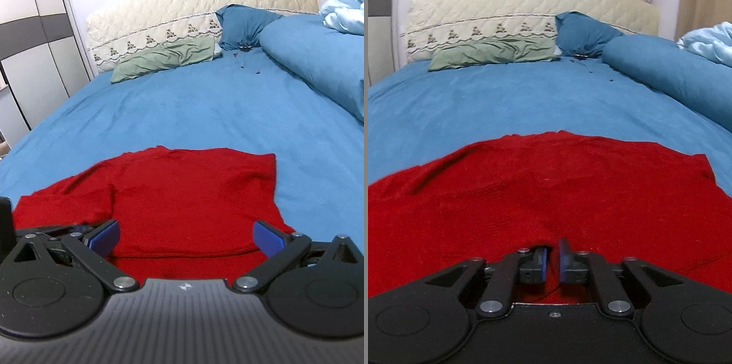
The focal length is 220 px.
(1) the depth at pixel (541, 186)?
Solution: It's about 200 mm away.
(2) Depth estimate for the rolled blue duvet at pixel (697, 80), please.
Solution: Around 438 mm.
(3) Guess how far the green pillow at pixel (496, 53) is from the lens.
Solution: 866 mm.
(4) Need to know if the cream quilted headboard at pixel (487, 25) is further from the camera than the red knit garment at pixel (546, 197).
Solution: yes
(5) Range to the blue bed sheet at pixel (499, 103)?
Solution: Maybe 397 mm.
(6) Find the distance between the green pillow at pixel (496, 53) and the blue bed sheet at pixel (499, 103).
Solution: It's about 670 mm.
(7) What is the direct line distance between the red knit garment at pixel (546, 197) and the rolled blue duvet at pixel (697, 80)?
Solution: Around 554 mm, point to point.
(8) Pixel (502, 150) or pixel (598, 28): which one is nearer the camera?
Solution: Looks like pixel (502, 150).
